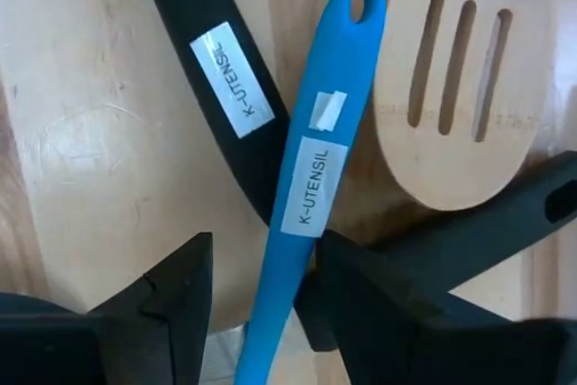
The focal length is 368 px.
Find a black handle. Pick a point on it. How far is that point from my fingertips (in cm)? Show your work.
Where the fingertips would meet: pixel (268, 248), depth ≈ 11.0 cm
Black handle: pixel (231, 84), depth ≈ 10.0 cm
Forward = object depth − fingertip depth = 10.0 − 11.0 = -1.0 cm
Right of the fingertips ≈ -1.1 cm
Down from the fingertips ≈ -4.6 cm
Distance = √(forward² + right² + down²) = √((-1.0)² + (-1.1)² + (-4.6)²) = 4.8 cm
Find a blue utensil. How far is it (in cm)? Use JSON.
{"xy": [311, 170], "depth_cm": 9.4}
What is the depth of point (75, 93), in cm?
11.7
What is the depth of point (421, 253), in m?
0.120
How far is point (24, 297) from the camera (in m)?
0.123
